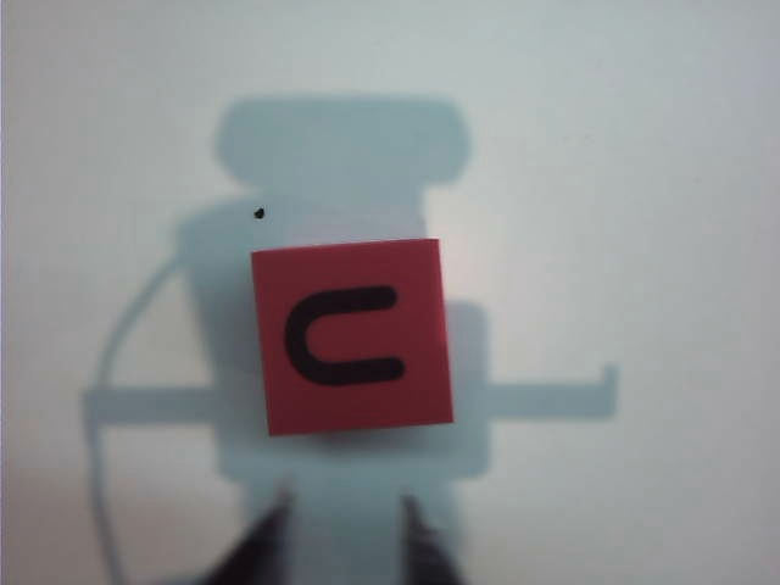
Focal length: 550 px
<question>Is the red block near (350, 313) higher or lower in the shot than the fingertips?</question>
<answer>higher</answer>
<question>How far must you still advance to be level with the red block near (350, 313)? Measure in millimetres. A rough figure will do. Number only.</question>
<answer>60</answer>
